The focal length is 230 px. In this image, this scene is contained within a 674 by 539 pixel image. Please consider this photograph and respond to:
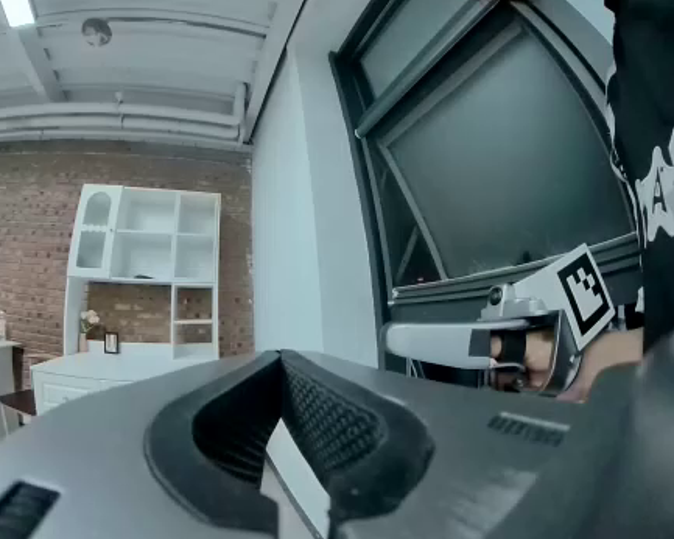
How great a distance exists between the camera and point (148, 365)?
1060 millimetres

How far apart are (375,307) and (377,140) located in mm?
791

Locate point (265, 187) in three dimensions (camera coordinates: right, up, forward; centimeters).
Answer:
(-49.7, 58.5, 154.5)

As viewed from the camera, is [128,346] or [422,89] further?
[128,346]

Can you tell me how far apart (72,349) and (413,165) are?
2.287 metres

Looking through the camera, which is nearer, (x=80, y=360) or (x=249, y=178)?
(x=80, y=360)

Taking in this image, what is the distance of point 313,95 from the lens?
103.8 centimetres

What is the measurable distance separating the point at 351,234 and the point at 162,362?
1335mm

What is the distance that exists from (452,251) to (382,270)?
1.043ft

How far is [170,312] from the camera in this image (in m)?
1.463

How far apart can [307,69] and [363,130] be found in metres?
0.543

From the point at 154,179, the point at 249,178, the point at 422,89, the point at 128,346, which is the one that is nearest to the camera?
the point at 422,89

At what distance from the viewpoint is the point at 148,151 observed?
145.9 cm

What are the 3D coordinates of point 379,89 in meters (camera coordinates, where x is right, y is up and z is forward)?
(0.308, 1.061, 1.200)

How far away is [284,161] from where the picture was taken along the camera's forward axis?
1205mm

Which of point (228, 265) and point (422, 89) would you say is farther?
point (228, 265)

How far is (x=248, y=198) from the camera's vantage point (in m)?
1.936

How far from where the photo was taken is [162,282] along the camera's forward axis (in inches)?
49.20

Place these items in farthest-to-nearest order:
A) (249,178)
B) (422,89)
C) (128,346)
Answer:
(249,178)
(128,346)
(422,89)

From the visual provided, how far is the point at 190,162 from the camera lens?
167.3cm

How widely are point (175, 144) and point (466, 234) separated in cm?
228.9

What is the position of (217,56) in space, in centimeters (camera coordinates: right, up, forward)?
(-82.8, 163.3, 119.5)

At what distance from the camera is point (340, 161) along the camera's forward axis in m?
1.035
